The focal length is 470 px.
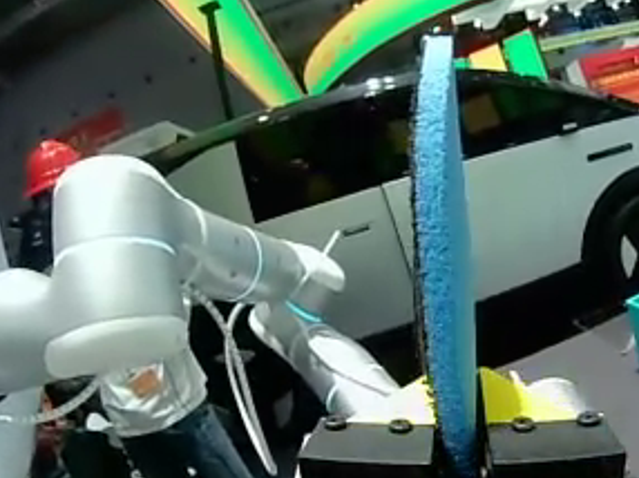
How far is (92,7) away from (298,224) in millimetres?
5862

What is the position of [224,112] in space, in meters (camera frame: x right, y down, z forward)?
(-1.390, -1.702, 6.419)

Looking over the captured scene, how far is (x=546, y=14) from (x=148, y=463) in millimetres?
7389

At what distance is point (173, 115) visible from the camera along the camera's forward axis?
6596 mm

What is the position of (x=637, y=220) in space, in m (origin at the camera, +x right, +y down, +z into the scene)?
(1.968, -0.097, 2.481)

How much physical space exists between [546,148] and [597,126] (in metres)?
0.393

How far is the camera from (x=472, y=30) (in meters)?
6.175

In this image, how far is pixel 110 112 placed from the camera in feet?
21.702

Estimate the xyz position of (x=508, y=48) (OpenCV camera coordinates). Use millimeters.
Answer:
(2532, -2693, 5854)

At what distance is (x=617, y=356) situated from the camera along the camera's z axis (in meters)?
0.765

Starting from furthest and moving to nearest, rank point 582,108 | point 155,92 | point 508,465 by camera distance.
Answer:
point 155,92 > point 582,108 > point 508,465

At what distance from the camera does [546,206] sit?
2528 mm

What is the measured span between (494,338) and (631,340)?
191.8 centimetres

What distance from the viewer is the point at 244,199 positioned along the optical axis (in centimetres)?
280.8

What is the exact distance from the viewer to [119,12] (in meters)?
6.357

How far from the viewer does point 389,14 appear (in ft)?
18.968

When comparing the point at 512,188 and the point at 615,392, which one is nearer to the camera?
the point at 615,392

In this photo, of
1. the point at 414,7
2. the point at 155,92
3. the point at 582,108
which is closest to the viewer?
the point at 582,108

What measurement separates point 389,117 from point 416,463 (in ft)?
9.015

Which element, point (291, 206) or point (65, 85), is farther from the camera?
point (65, 85)

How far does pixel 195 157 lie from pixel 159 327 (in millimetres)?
2624

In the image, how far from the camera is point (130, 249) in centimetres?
39.5

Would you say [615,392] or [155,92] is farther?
[155,92]
